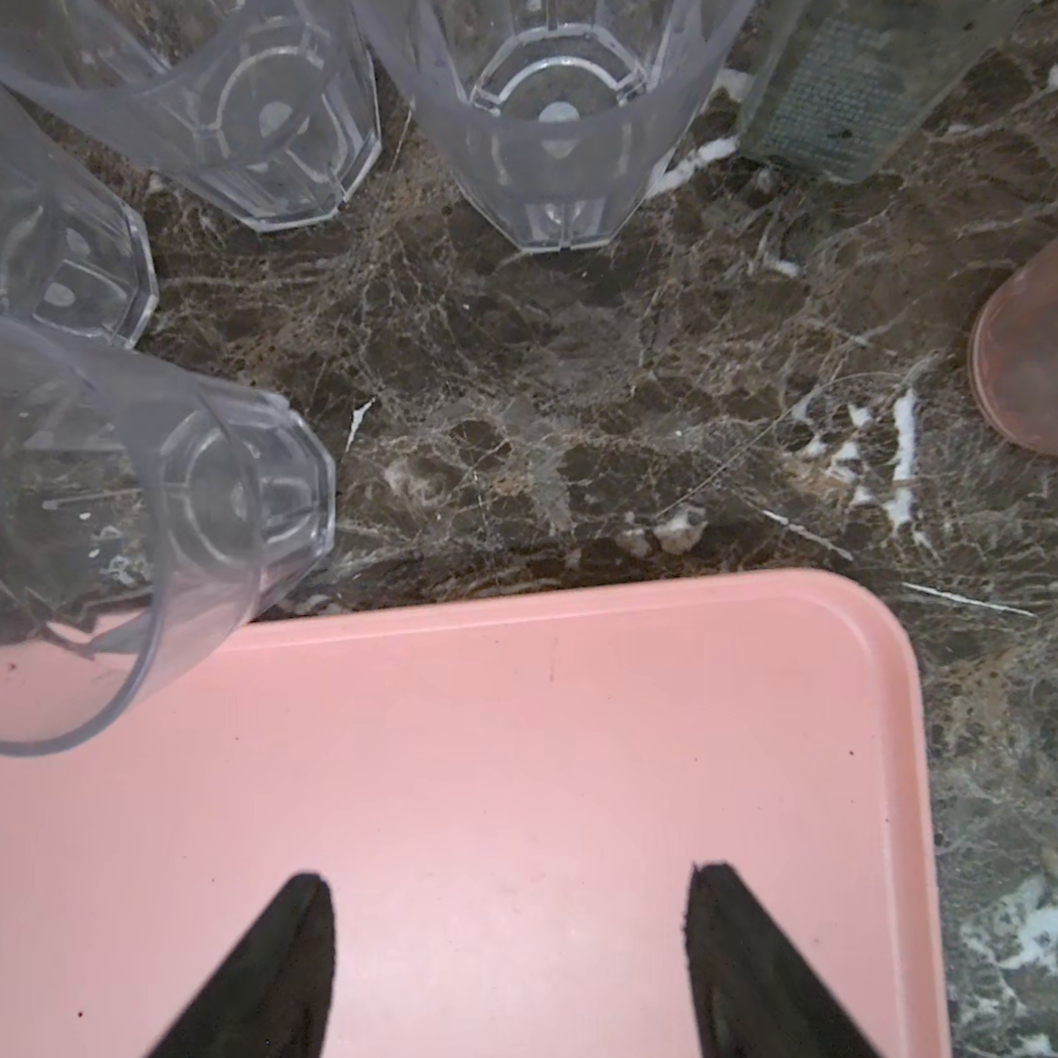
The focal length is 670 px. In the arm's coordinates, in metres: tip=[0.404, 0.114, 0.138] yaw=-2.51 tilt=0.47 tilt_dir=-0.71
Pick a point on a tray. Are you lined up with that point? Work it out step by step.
Tray: at (489, 759)
Going straight down, the gripper lands at: (547, 687)
Offset right in the image ≈ -0.019 m
Offset up in the image ≈ -0.023 m
Image right, in the arm's axes = (cos(yaw), sin(yaw)) = (cos(-2.51), sin(-2.51)) = (-0.807, -0.590)
Image up, in the arm's axes = (-sin(yaw), cos(yaw)) = (0.590, -0.807)
Move = offset right · image right + offset up · image up = -0.019 · (-0.807, -0.590) + (-0.023) · (0.590, -0.807) = (0.002, 0.030) m
Target = tip + move = (0.404, 0.114) + (0.002, 0.030) = (0.406, 0.144) m
Distance to move = √(0.002² + 0.030²) = 0.030 m
Lined up (within 0.02 m)? 0.030 ≥ 0.02, so no
